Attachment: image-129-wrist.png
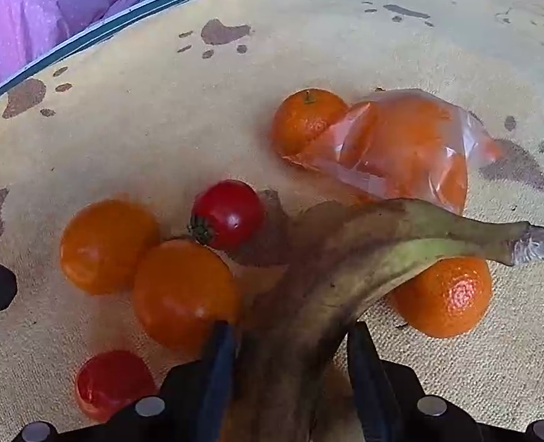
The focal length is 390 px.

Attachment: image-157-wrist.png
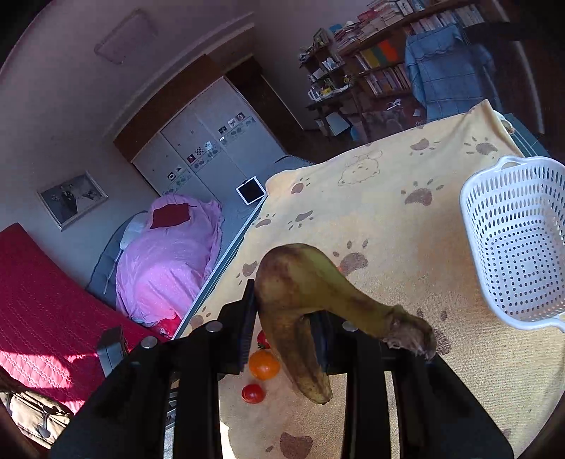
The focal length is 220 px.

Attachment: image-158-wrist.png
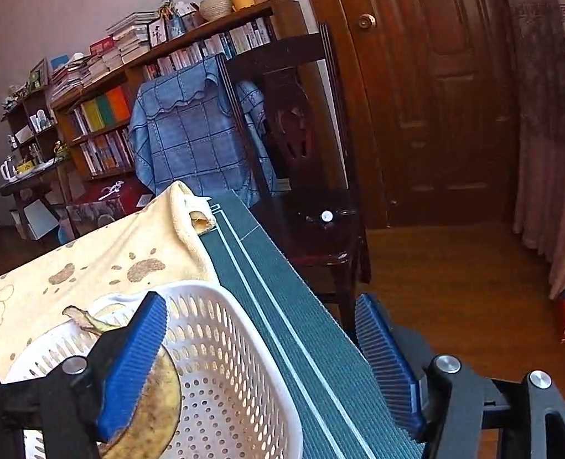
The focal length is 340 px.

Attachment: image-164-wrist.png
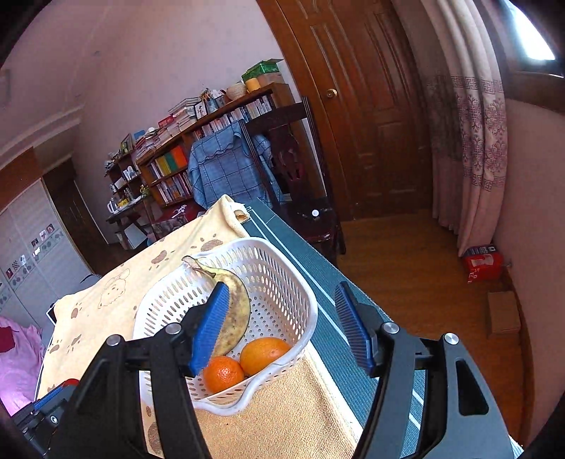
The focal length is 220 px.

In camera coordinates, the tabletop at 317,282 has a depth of 254mm.
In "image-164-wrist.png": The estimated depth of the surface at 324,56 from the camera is 1012mm.
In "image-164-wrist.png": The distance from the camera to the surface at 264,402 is 145mm.
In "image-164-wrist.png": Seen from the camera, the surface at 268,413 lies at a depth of 135mm.
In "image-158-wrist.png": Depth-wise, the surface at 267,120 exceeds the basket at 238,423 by 953mm.
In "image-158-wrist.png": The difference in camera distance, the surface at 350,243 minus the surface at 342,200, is -205mm.
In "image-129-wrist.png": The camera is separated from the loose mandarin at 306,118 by 171mm.
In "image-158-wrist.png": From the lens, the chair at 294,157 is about 1182mm away.
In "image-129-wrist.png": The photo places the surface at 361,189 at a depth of 147mm.
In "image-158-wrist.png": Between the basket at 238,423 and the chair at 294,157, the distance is 1067mm.
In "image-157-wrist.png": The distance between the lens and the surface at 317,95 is 2289mm.
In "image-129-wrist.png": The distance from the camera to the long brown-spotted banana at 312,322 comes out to 112mm.
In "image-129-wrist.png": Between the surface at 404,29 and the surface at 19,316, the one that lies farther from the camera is the surface at 404,29.
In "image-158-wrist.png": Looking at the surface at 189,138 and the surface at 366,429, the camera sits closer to the surface at 366,429.
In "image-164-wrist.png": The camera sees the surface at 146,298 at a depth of 204mm.
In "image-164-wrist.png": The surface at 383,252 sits 1197mm from the camera.
